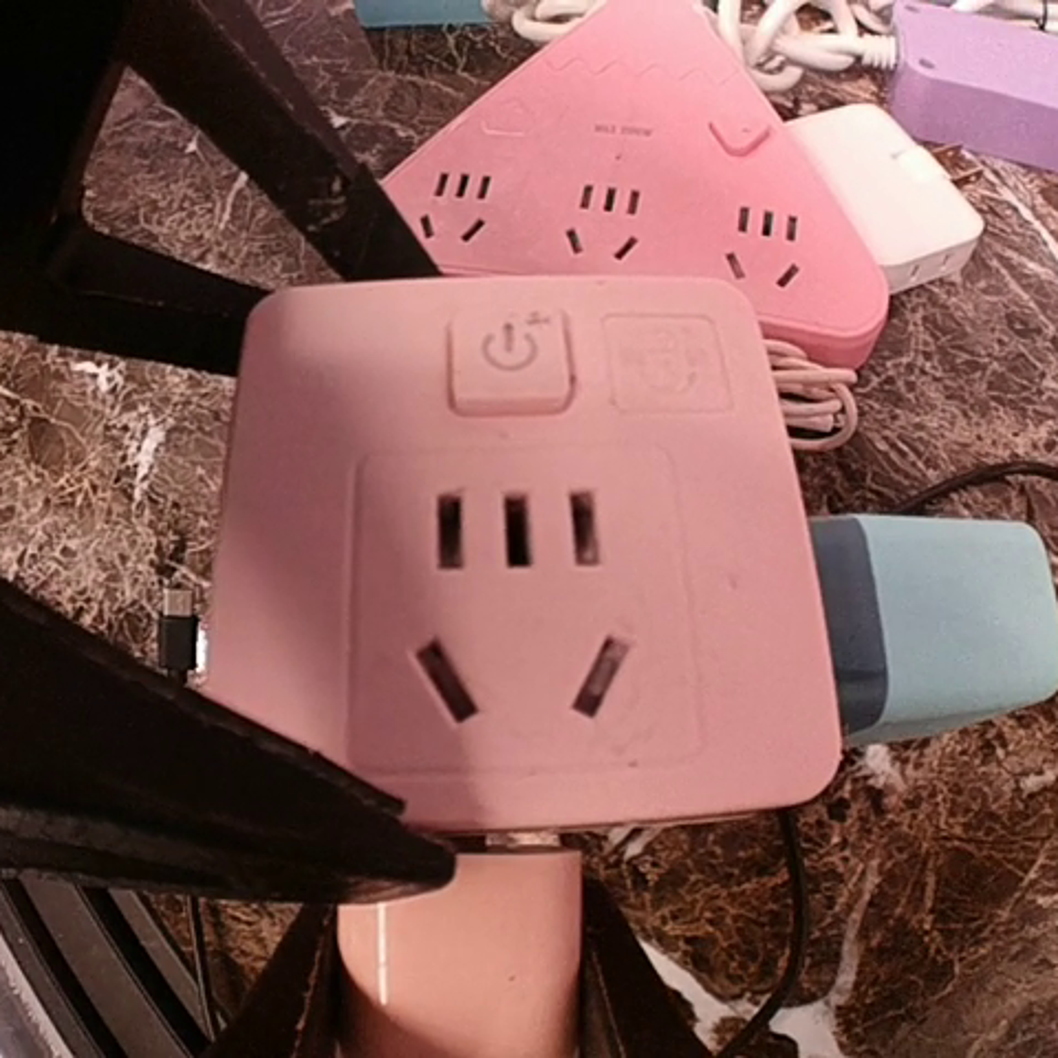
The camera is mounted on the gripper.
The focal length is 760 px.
Turn the image a quarter turn anticlockwise: which of the white adapter at (915, 221) or the pink power strip at (514, 574) is then nearer the left-hand edge? Answer: the white adapter
After rotating the image a quarter turn to the left, would the pink power strip at (514, 574) sit below or above the white adapter at (915, 221)? Answer: below
Is a rightward sweep from the image centre the one that risks meeting the white adapter at (915, 221)? Answer: yes
Measuring in pixels up from the bottom edge of the photo, is the white adapter at (915, 221) at a lesser height than the pink power strip at (514, 574)? Answer: no
A robot must reject the incorrect claim about distance to the camera. Which does it reject: the pink power strip at (514, 574) is nearer or the white adapter at (915, 221) is nearer? Answer: the white adapter is nearer
